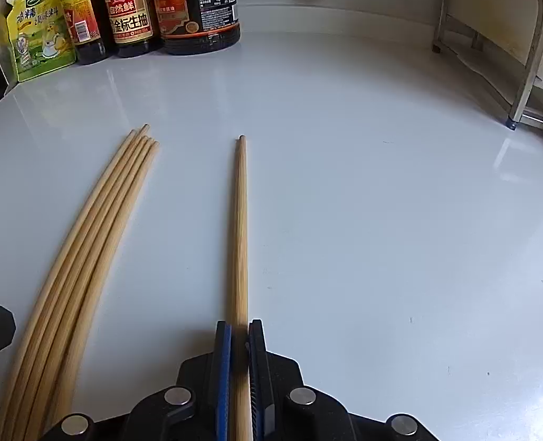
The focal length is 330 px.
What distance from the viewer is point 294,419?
67 mm

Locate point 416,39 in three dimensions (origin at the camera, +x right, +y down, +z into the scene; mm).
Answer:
(220, -274, 395)

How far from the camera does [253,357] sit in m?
0.092

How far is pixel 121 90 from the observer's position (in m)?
0.290

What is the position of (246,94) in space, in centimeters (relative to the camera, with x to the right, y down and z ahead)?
(-2.0, -11.0, 26.6)

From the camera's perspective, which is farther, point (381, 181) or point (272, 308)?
point (381, 181)

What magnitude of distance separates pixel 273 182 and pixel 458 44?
42.1cm

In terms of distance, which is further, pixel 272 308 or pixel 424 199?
pixel 424 199

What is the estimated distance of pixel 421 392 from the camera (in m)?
0.109

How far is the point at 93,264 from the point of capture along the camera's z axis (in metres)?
0.144

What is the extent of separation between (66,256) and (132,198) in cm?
5.1

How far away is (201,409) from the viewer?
0.068 metres

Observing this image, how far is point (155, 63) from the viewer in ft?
1.112

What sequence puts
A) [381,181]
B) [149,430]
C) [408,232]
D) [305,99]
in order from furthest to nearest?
[305,99]
[381,181]
[408,232]
[149,430]

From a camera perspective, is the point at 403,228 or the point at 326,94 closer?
the point at 403,228

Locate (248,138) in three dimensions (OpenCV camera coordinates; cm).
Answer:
(-1.5, -5.7, 21.8)

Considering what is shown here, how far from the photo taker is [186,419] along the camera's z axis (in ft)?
0.213

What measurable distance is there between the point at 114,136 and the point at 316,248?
0.592 feet

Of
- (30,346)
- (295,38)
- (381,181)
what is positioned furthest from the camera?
(295,38)

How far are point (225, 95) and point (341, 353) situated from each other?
22.7 centimetres

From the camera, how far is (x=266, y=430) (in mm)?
64

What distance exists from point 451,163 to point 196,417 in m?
0.224

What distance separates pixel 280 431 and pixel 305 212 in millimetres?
121
